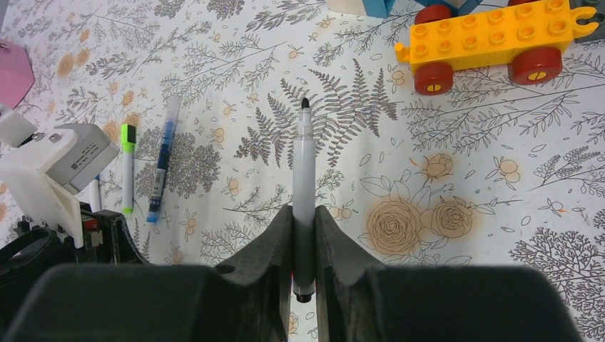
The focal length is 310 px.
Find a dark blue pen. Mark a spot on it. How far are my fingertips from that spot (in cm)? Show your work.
Where the fingertips would meet: at (303, 212), depth: about 14.9 cm
Dark blue pen: at (173, 100), depth: about 35.1 cm
Forward = object depth - fingertip depth = 35.1 - 14.9 = 20.2 cm
Right of the fingertips: about -15.0 cm
Down from the fingertips: about -10.3 cm
Straight-line distance = sqrt(forward^2 + right^2 + down^2) = sqrt(20.2^2 + (-15.0)^2 + (-10.3)^2) = 27.2 cm
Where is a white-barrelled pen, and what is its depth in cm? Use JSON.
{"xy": [303, 153], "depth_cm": 12.1}
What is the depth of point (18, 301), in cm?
17.0
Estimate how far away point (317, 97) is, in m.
0.282
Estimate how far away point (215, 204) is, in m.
0.304
